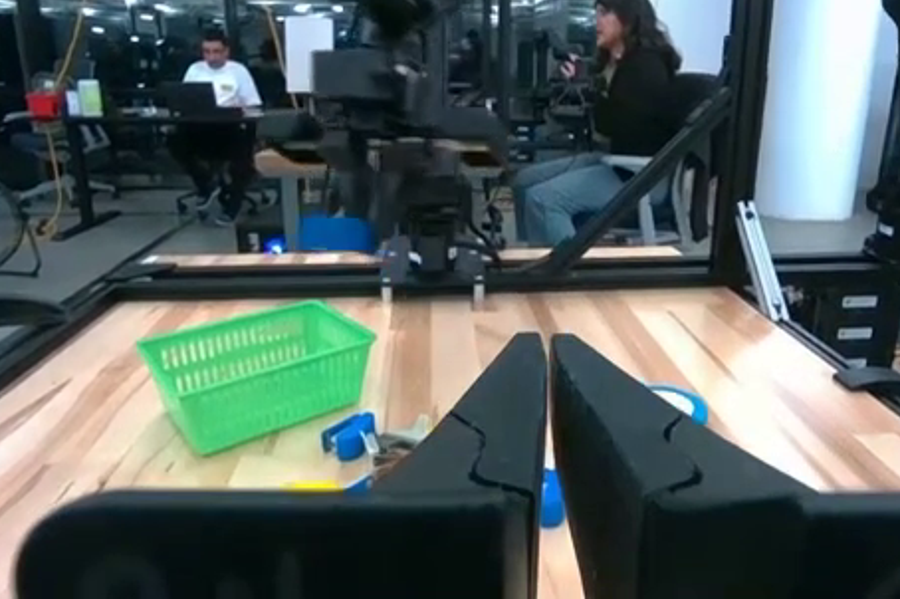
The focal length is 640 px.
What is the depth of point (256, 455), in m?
0.441
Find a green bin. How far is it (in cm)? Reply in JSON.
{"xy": [280, 373], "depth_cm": 45.4}
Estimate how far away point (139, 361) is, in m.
0.583
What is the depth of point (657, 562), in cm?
5.8
